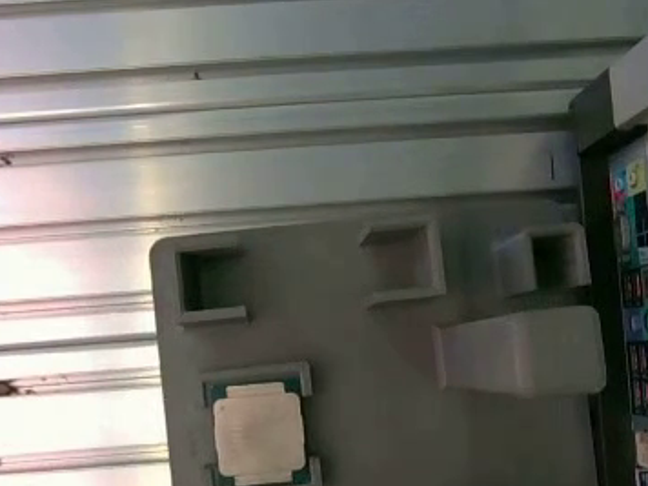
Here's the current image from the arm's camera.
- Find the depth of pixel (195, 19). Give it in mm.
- around 397 mm
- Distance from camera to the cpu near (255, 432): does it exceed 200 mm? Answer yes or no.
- yes
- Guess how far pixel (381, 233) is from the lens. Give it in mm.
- around 351 mm
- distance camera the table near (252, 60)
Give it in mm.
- around 396 mm
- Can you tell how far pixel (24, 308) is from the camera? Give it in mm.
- around 367 mm
